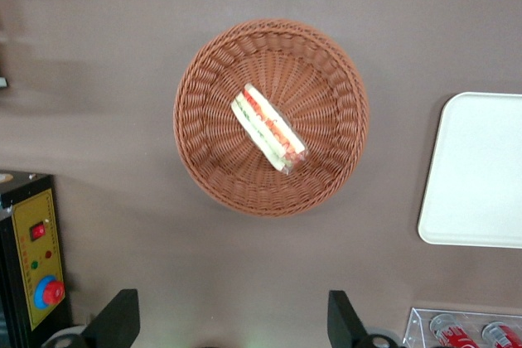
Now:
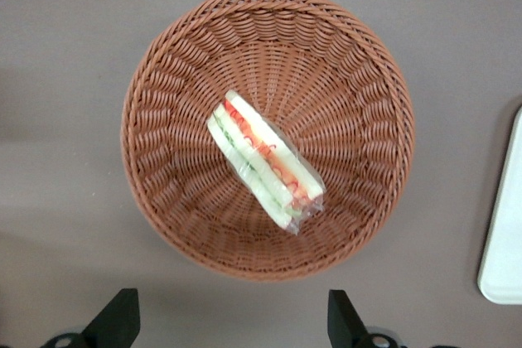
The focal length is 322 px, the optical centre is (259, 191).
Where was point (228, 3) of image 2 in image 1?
[250, 27]
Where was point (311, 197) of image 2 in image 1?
[297, 152]
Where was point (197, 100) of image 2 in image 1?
[224, 89]
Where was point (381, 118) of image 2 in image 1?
[348, 106]
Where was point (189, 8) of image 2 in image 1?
[223, 28]
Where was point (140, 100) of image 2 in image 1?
[188, 88]
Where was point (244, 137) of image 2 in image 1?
[256, 114]
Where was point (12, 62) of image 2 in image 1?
[97, 58]
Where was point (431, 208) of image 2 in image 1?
[385, 172]
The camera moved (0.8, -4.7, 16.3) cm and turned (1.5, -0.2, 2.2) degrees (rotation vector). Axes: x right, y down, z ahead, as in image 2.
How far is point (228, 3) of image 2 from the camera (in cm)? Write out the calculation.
Match in image 1: (250, 27)
Lens distortion: small
With the camera's turn undone = (250, 27) rotated by (-1.5, 0.2, -2.2) degrees = (245, 38)
Parallax in y = 38 - 3 = 35 px
Pixels from centre = 38 - 191 = -153 px
Depth = (focal length * move down - pixels from centre * move ahead) / parallax = (322 * (-4.7) - (-153) * 16.3) / 35 = (-1513.4 - (-2493.9)) / 35 = 980.5 / 35 = 28.0 cm
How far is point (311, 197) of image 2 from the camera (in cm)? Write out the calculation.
Match in image 1: (297, 152)
Lens distortion: small
With the camera's turn undone = (297, 152) rotated by (-1.5, 0.2, -2.2) degrees = (297, 159)
Parallax in y = 159 - 197 = -38 px
Pixels from centre = 159 - 191 = -32 px
Depth = (focal length * move down - pixels from centre * move ahead) / parallax = (322 * (-4.7) - (-32) * 16.3) / (-38) = (-1513.4 - (-521.6)) / (-38) = -991.8 / (-38) = 26.1 cm
